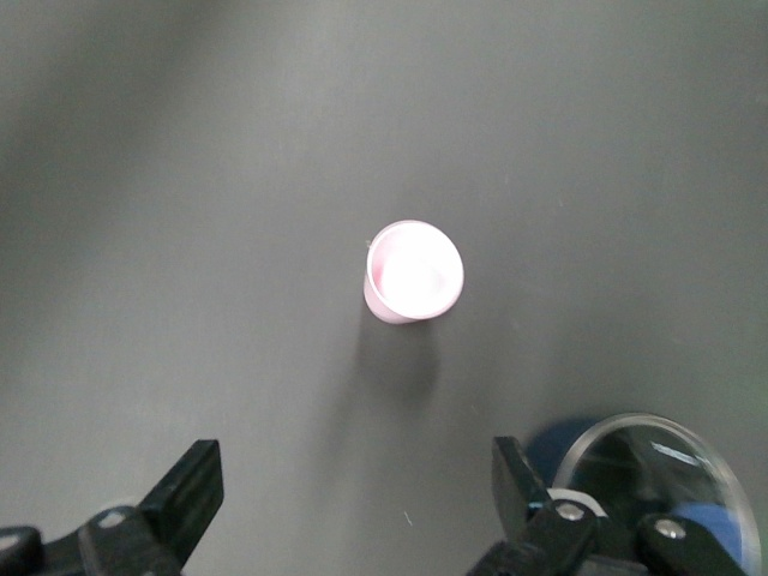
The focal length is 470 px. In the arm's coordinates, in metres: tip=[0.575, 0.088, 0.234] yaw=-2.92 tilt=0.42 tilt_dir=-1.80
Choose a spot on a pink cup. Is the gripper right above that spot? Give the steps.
Pink cup: pixel (414, 270)
Going straight down, the gripper lands at: (324, 447)
Offset right in the picture ≈ 0.076 m
Offset up in the picture ≈ 0.151 m
Picture right, in the arm's axes = (cos(yaw), sin(yaw)) = (cos(-2.92), sin(-2.92)) = (-0.976, -0.220)
Picture up, in the arm's axes = (-sin(yaw), cos(yaw)) = (0.220, -0.976)
Move = offset right × picture right + offset up × picture up = 0.076 × (-0.976, -0.220) + 0.151 × (0.220, -0.976) = (-0.041, -0.164) m
Target = tip + move = (0.575, 0.088) + (-0.041, -0.164) = (0.534, -0.076) m
Length of the move = √((-0.041)² + (-0.164)²) = 0.169 m
Lined up (within 0.02 m)? 0.169 ≥ 0.02, so no
